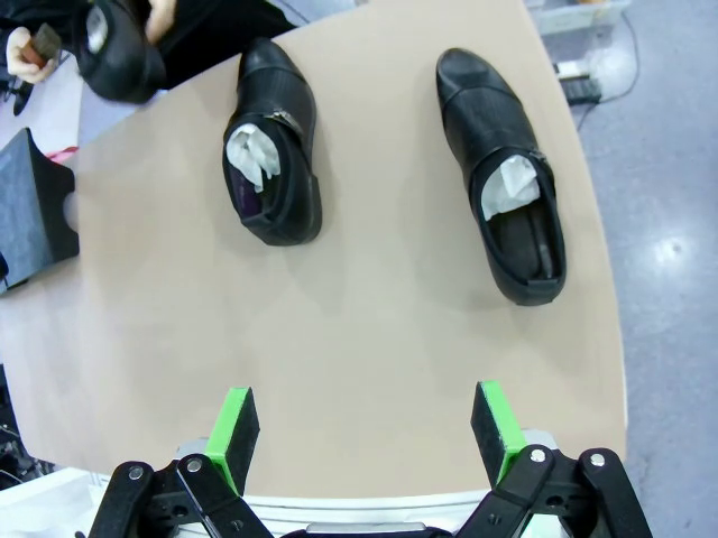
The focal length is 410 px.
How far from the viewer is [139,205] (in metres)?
0.539

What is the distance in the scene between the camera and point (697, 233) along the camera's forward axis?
3.348ft

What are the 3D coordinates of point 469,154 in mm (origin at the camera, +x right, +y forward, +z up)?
(97, 337, 108)

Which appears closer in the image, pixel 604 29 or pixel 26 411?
pixel 26 411

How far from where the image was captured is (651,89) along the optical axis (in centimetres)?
105.5

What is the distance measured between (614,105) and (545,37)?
0.344 metres

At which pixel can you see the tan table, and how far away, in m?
(370,326), 0.435 m

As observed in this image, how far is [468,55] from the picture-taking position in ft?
1.227

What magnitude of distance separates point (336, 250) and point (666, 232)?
3.959 feet

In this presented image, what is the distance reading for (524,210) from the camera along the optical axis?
0.355 metres

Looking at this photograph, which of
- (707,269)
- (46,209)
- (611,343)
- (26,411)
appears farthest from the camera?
(707,269)

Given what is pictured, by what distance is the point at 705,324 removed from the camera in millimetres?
1007

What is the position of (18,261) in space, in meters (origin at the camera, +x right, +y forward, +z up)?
(-0.624, 0.562, 0.030)

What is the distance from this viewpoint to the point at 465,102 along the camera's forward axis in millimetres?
359

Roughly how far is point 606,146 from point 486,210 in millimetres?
1121

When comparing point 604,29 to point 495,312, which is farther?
point 604,29

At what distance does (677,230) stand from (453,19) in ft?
3.760

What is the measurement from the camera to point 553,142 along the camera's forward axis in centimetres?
37.6
